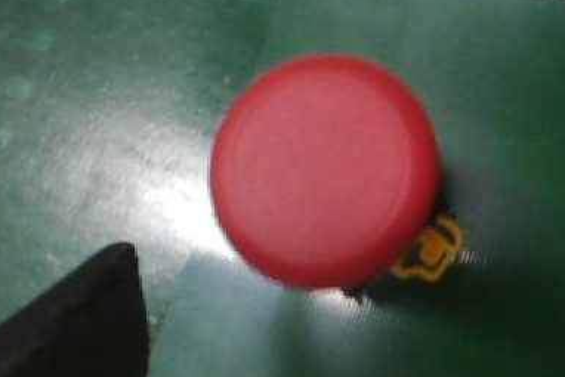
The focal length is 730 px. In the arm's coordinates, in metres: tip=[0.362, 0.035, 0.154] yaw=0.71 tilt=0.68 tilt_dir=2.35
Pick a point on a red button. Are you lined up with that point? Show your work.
Red button: at (324, 170)
Spot straight below the gripper: (416, 306)
Offset right in the picture ≈ -0.011 m
Offset up in the picture ≈ 0.018 m
Picture right, in the arm's axes = (cos(yaw), sin(yaw)) = (cos(0.71), sin(0.71)) = (0.758, 0.652)
Picture up, in the arm's axes = (-sin(yaw), cos(yaw)) = (-0.652, 0.758)
Move = offset right × picture right + offset up × picture up = -0.011 × (0.758, 0.652) + 0.018 × (-0.652, 0.758) = (-0.020, 0.006) m
New position = tip + move = (0.362, 0.035) + (-0.020, 0.006) = (0.342, 0.041) m
Length of the move = √((-0.020)² + 0.006²) = 0.021 m
Lined up (within 0.02 m)? 0.021 ≥ 0.02, so no
